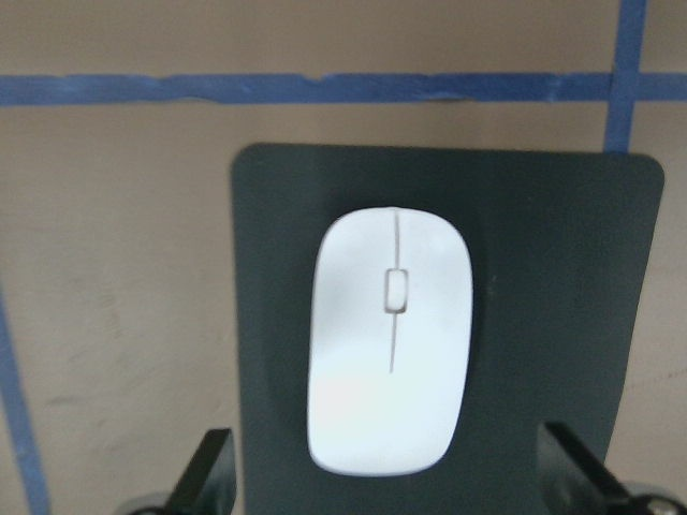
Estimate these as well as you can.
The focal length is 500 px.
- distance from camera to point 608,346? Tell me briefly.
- Point 608,346 is at a depth of 213 millimeters.
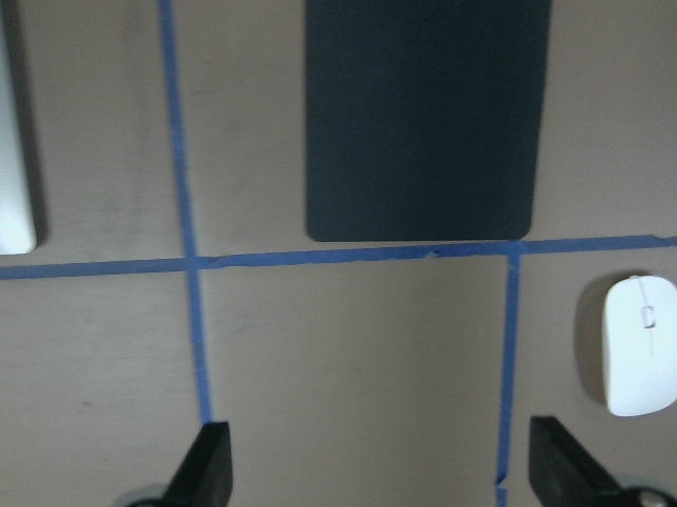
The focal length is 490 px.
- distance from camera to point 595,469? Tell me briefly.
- Point 595,469 is at a depth of 113 millimeters.
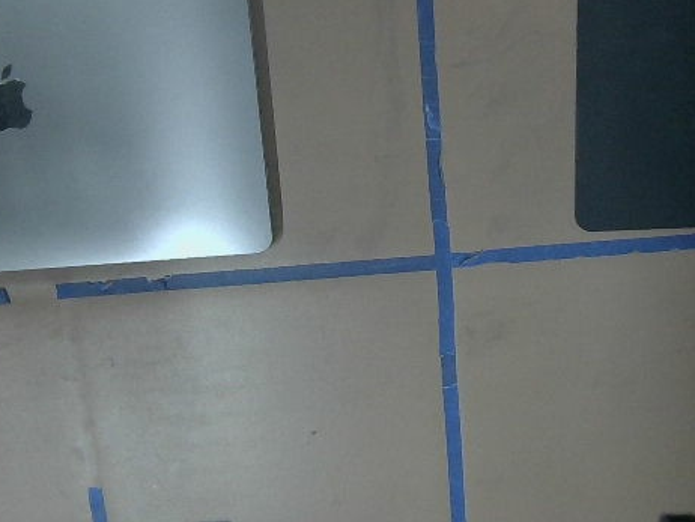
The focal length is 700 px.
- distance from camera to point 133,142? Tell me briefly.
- Point 133,142 is at a depth of 439 millimeters.
